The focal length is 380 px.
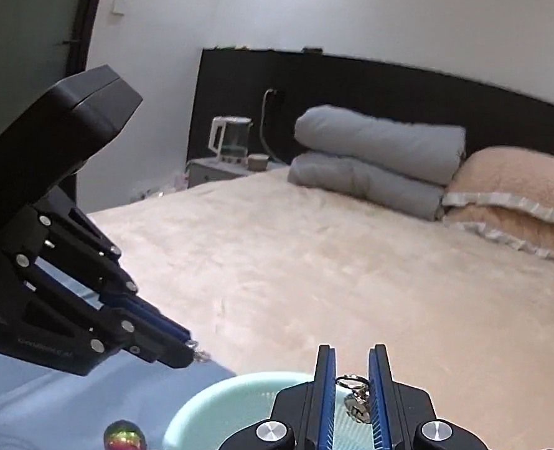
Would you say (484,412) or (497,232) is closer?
(484,412)

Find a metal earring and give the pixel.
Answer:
[355,401]

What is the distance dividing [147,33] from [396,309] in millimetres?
1908

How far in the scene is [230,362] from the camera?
17.26 inches

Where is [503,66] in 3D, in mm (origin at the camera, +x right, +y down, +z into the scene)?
(949, -731, 1367)

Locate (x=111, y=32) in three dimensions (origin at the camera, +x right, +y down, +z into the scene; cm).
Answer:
(-85.8, -96.4, 162.4)

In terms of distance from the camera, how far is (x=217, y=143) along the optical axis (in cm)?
183.5

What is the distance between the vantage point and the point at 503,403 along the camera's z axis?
0.39m

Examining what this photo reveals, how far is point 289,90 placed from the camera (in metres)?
1.89

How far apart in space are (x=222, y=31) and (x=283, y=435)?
7.900ft

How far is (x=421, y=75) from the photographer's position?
60.15 inches

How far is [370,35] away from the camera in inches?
65.57

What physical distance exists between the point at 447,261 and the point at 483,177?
1.620 feet

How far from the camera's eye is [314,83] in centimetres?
181.2

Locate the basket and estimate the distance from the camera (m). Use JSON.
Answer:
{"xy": [197, 418], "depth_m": 0.274}

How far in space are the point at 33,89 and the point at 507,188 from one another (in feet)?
6.45

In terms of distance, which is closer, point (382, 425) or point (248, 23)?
point (382, 425)

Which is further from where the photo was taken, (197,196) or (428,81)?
(428,81)

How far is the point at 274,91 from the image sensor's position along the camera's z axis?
1925 mm
